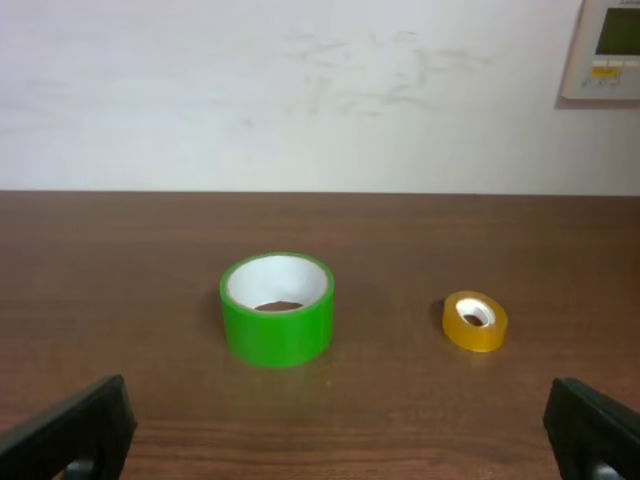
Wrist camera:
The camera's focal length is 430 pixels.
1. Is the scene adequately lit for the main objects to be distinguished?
Yes, adequately lit.
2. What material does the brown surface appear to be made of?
The brown surface appears to be made of wood.
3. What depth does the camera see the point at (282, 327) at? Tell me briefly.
About 31.4 cm.
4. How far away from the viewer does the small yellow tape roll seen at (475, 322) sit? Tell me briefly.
It's 37.3 cm away.
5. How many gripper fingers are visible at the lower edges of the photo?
Two gripper fingers are visible.
